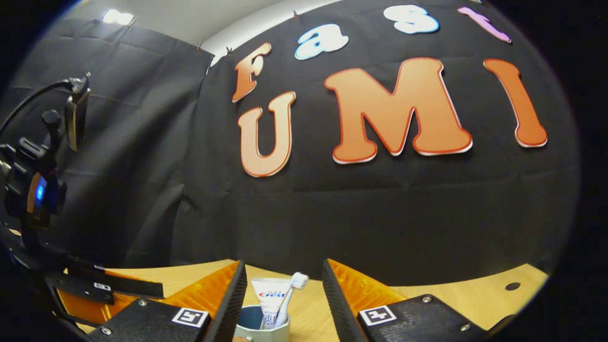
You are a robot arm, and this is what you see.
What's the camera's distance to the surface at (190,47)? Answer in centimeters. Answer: ~86.3 cm
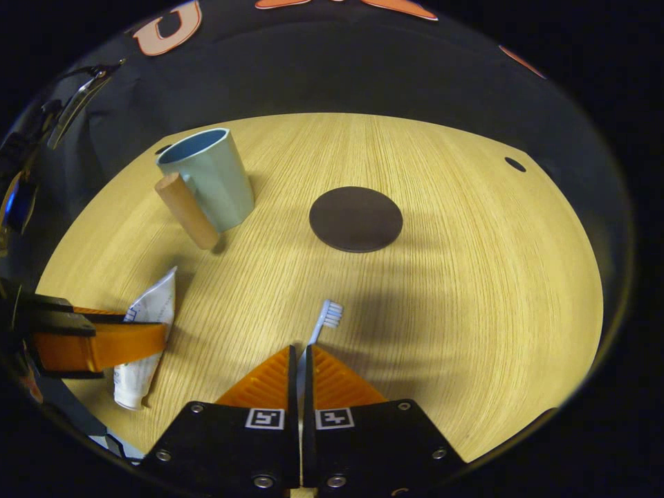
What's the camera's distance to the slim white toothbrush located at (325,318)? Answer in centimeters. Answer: ~14.7 cm
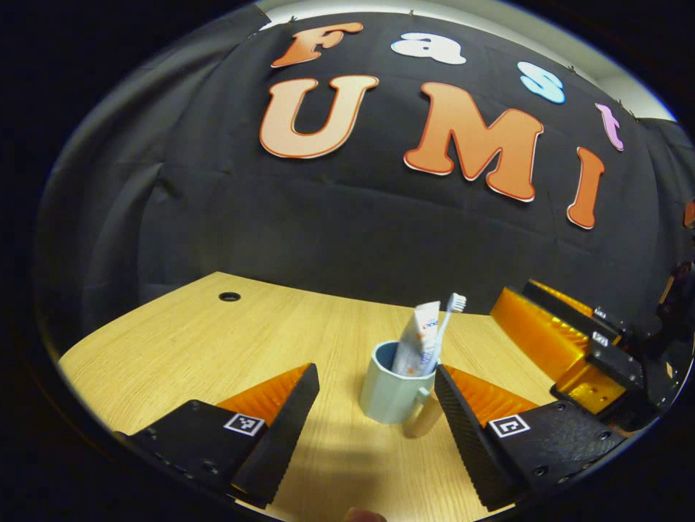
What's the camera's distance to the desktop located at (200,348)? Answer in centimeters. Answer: ~31.9 cm
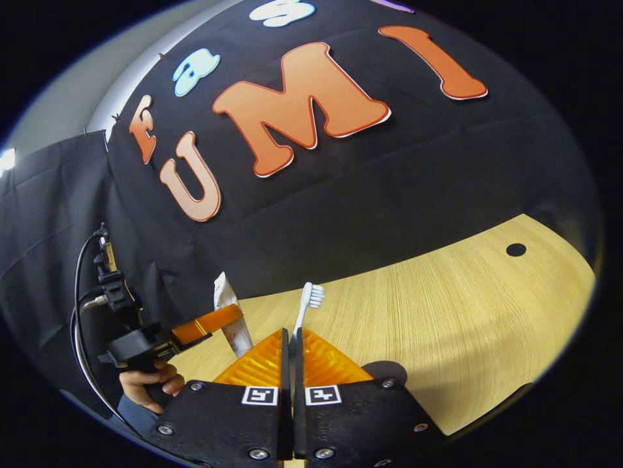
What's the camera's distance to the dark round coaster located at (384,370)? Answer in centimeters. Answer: ~22.3 cm
